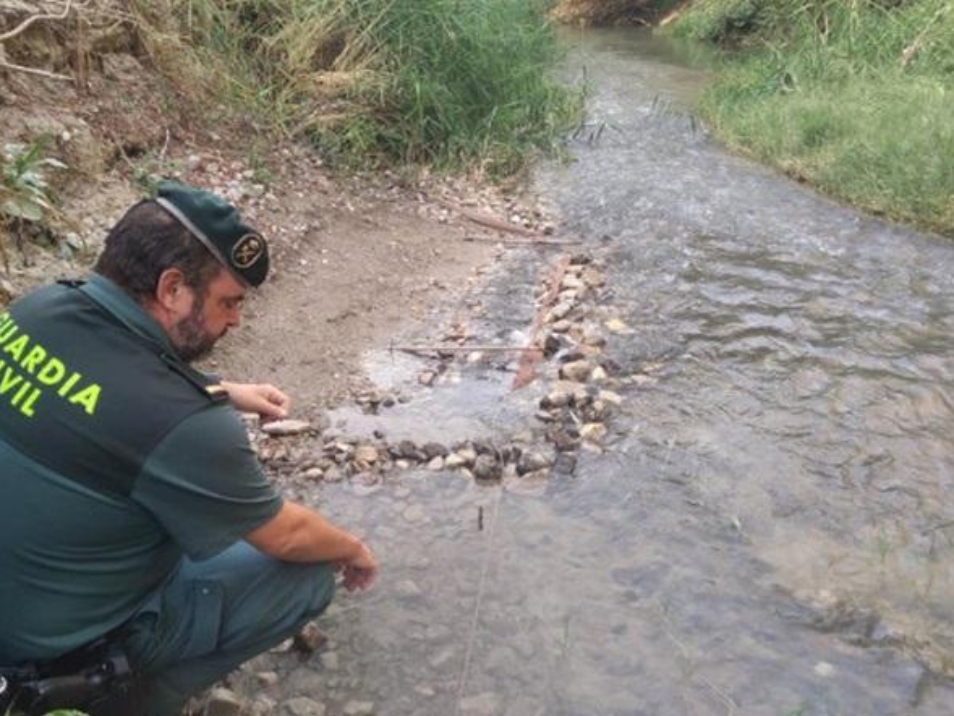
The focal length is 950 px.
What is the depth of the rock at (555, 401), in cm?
412.5
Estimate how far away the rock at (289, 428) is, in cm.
396.3
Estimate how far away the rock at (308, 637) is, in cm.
281.1
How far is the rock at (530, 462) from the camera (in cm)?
374.0
